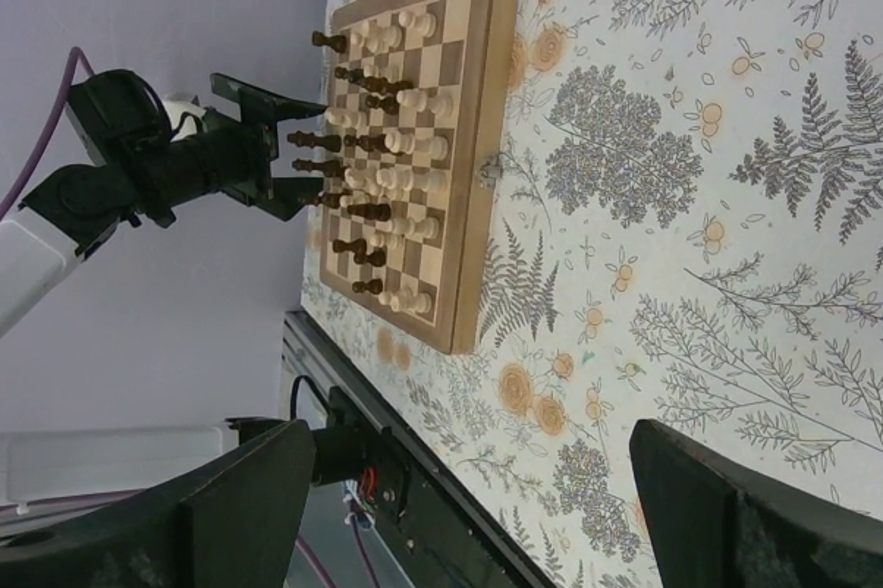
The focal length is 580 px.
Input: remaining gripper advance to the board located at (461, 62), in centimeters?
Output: Around 35.7 cm to go.
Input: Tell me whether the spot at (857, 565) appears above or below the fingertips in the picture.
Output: The spot at (857, 565) appears below the fingertips in the picture.
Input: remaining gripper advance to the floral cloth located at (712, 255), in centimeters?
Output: Around 15.2 cm to go.
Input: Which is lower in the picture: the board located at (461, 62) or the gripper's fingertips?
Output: The gripper's fingertips are lower in the picture.
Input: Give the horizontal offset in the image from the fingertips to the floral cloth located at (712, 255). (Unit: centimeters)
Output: Just about 12.6 cm right.
